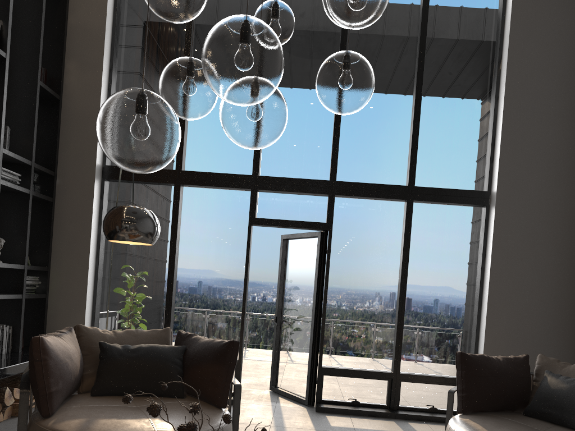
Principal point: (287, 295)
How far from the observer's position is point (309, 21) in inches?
216

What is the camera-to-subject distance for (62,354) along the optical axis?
10.6 ft

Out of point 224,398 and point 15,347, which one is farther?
point 15,347

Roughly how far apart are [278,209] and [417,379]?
2.42 m

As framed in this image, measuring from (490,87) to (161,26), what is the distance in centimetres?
374

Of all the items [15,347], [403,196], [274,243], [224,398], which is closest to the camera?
[224,398]

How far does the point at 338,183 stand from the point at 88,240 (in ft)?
9.15

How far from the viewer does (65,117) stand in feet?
17.5

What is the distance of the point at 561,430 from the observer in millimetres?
3619

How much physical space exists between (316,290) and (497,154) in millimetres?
2404

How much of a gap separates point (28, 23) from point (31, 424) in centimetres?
403

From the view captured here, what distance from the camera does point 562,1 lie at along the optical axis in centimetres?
512

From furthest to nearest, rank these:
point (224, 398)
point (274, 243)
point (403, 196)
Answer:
point (274, 243) → point (403, 196) → point (224, 398)

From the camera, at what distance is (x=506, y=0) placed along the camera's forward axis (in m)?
5.29

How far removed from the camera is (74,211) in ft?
17.5

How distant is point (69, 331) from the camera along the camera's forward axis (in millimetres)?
3648

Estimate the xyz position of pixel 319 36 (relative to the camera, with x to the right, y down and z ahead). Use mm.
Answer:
(360, -2886, 5479)

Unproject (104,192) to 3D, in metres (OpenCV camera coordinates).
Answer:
(-2.05, -1.15, 5.49)

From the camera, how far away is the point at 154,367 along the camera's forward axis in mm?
3675

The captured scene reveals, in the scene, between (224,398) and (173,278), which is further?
(173,278)

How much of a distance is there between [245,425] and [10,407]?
204 cm

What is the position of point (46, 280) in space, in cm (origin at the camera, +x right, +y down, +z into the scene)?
(-260, -16, 531)

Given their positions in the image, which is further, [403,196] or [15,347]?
[403,196]
